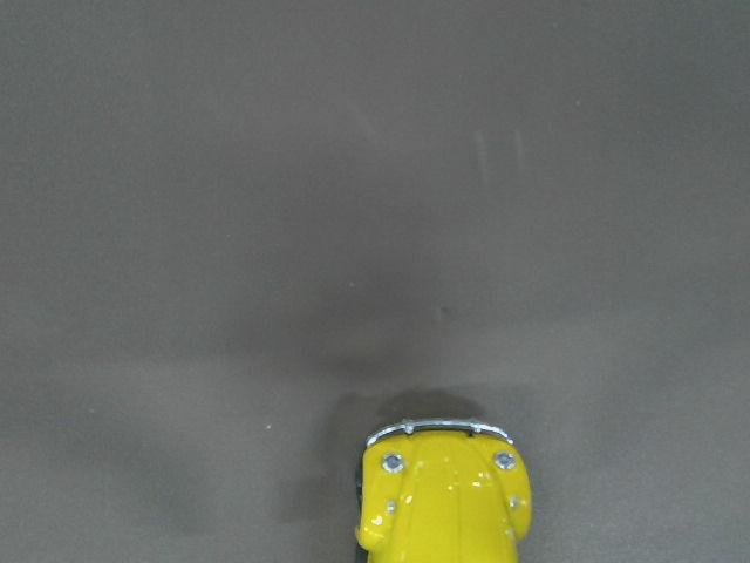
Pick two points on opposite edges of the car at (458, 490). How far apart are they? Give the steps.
Actual span ≈ 4.7 cm
Edge pixels: (358, 490), (530, 490)
Span in the image = 530 − 358 = 172 px
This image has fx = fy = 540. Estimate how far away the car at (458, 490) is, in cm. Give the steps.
Depth = focal length × actual span ÷ span in the image = 540 × 4.7 ÷ 172 = 14.8 cm
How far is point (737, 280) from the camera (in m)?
0.178
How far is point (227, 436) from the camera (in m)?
0.159
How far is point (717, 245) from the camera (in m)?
0.176
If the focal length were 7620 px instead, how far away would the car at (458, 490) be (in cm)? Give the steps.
Depth = focal length × actual span ÷ span in the image = 7620 × 4.7 ÷ 172 = 208.2 cm
